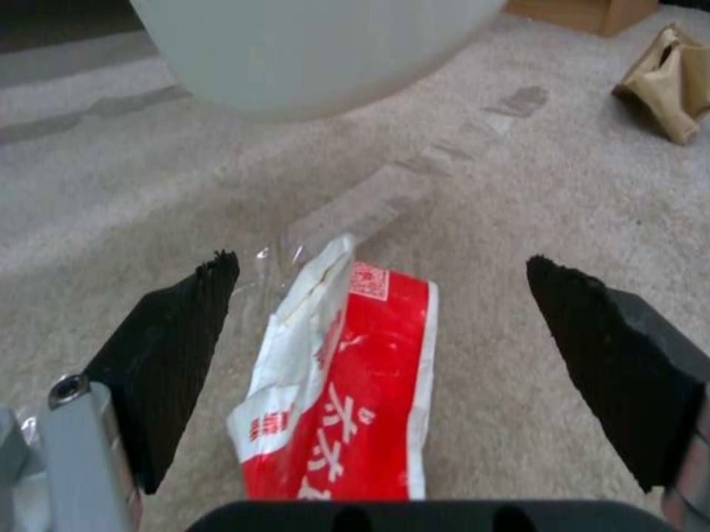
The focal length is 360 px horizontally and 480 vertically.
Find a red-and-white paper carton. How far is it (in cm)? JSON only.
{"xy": [329, 425], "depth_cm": 16.9}
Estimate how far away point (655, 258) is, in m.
0.280
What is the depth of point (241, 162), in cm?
37.4
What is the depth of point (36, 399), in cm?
19.7
